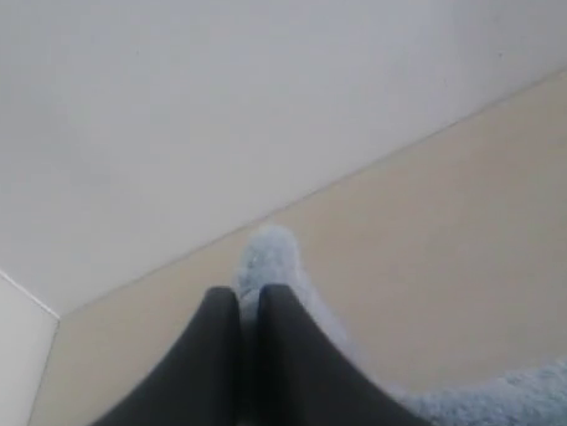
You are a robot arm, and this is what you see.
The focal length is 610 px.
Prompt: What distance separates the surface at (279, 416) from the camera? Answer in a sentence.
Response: The surface at (279, 416) lies at roughly 8.1 centimetres from the camera.

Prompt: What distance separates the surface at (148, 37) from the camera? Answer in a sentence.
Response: The surface at (148, 37) lies at roughly 54.0 centimetres from the camera.

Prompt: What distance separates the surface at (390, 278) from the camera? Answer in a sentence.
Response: The surface at (390, 278) lies at roughly 55.0 centimetres from the camera.

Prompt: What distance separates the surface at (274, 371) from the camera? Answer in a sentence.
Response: The surface at (274, 371) lies at roughly 8.9 centimetres from the camera.

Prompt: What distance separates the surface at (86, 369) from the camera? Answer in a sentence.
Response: The surface at (86, 369) lies at roughly 68.9 centimetres from the camera.

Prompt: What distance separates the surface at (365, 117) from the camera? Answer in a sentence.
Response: The surface at (365, 117) lies at roughly 61.8 centimetres from the camera.

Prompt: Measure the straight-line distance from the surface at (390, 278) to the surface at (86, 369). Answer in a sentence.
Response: Measured point to point, the surface at (390, 278) and the surface at (86, 369) are 36.7 centimetres apart.

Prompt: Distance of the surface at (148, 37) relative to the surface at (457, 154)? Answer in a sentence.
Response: A straight line from the surface at (457, 154) to the surface at (148, 37) would be 31.8 centimetres long.

